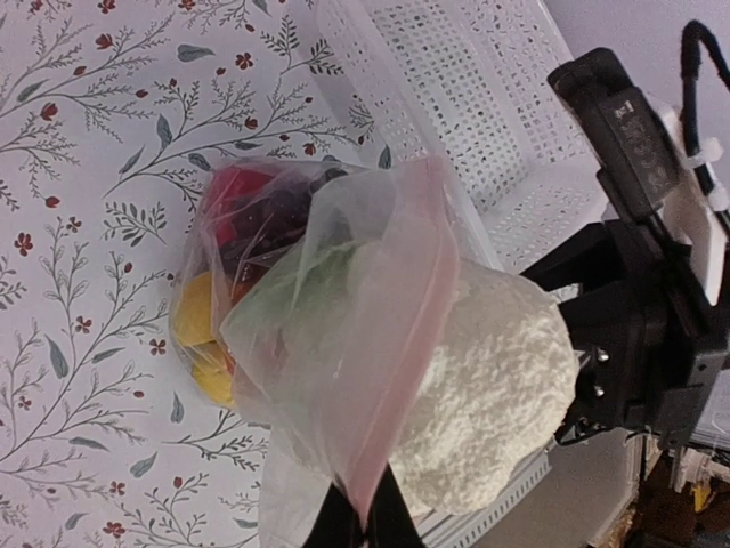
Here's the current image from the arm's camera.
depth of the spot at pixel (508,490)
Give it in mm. 456
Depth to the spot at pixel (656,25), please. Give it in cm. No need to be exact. 39
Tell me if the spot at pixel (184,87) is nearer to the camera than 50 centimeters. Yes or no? yes
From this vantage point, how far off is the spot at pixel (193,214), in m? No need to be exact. 0.28
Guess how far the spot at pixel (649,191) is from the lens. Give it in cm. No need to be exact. 10
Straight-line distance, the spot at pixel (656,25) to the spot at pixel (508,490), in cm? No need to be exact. 72
